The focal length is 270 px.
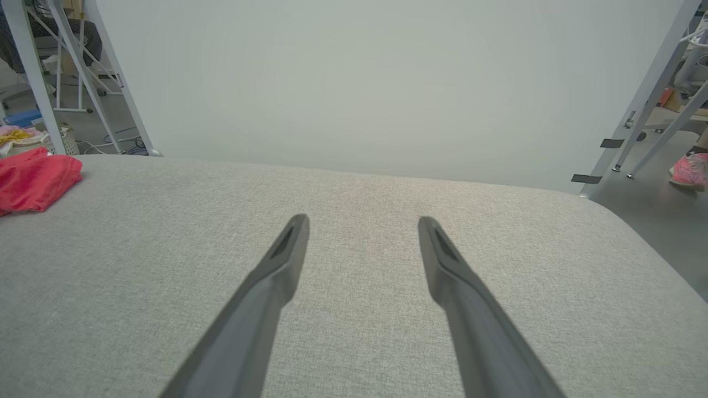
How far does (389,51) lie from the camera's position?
0.551 m

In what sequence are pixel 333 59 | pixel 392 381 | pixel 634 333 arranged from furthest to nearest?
pixel 333 59 → pixel 634 333 → pixel 392 381

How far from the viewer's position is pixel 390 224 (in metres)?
0.345

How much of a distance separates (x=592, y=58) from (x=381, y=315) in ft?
2.055

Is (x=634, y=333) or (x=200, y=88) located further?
(x=200, y=88)

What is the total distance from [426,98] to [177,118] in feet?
2.120

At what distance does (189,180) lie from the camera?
16.63 inches

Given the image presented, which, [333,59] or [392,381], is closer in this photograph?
[392,381]

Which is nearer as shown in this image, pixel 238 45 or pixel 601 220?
pixel 601 220

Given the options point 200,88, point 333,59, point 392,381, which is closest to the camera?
point 392,381

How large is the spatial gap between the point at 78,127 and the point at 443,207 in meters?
2.300

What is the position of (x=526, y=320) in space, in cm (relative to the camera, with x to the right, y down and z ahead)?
(15.8, 11.3, 24.3)

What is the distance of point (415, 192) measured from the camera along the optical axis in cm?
42.2

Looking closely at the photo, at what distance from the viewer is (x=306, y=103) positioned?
2.108 ft

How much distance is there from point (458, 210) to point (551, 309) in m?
0.159

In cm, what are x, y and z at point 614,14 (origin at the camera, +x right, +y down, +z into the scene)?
(46.6, -32.6, 45.6)

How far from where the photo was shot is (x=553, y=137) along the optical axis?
0.598m

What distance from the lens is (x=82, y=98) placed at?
194.3 centimetres

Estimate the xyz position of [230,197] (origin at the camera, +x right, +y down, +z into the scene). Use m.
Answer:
(-0.173, 0.000, 0.382)

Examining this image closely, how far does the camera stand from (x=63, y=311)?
0.236m

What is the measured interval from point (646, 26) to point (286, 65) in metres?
0.693

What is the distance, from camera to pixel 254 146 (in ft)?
2.418

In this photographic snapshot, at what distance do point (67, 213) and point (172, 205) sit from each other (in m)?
0.139
